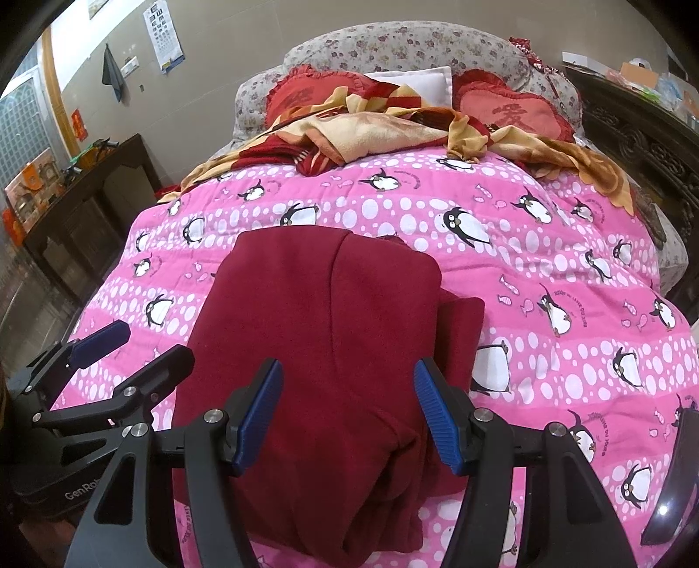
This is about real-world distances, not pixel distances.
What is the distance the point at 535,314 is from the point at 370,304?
0.16m

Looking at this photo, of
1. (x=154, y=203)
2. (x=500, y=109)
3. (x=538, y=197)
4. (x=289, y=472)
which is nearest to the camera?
(x=289, y=472)

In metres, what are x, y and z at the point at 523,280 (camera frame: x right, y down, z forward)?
(0.175, -0.013, 0.232)

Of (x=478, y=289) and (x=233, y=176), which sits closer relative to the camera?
(x=478, y=289)

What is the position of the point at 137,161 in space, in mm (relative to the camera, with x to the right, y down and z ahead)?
(-1404, -878, 1193)

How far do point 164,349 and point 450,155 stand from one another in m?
0.46

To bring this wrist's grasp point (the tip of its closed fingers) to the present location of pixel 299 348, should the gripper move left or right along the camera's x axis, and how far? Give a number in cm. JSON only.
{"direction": "left", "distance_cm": 3.4}

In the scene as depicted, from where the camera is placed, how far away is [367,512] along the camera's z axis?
0.348 feet

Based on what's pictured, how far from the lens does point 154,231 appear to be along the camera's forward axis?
1.336 ft

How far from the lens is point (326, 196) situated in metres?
0.30

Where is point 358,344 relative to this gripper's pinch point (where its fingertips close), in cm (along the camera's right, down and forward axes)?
(0.4, -0.5, 3.6)

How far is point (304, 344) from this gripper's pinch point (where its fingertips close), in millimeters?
53

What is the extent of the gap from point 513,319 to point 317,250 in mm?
176

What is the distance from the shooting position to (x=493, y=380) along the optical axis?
18.2cm

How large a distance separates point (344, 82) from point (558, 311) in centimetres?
71.5

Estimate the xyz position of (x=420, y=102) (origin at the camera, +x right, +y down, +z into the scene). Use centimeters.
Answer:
(14.4, -39.2, 43.5)

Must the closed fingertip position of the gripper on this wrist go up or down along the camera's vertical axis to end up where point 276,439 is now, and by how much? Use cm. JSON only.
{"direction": "down", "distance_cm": 4.3}

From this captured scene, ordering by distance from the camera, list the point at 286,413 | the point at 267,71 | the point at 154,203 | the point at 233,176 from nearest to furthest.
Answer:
the point at 286,413
the point at 233,176
the point at 267,71
the point at 154,203

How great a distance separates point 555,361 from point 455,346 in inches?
4.86

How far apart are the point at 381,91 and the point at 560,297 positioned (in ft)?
1.61

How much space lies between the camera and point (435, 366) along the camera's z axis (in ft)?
0.35

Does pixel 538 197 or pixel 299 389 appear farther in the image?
pixel 538 197

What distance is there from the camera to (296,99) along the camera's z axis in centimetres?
62.8

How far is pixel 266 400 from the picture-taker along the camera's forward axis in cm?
9.2

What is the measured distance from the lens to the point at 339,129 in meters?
0.34

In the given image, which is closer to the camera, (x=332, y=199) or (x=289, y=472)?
(x=289, y=472)

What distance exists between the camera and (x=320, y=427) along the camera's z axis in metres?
0.13
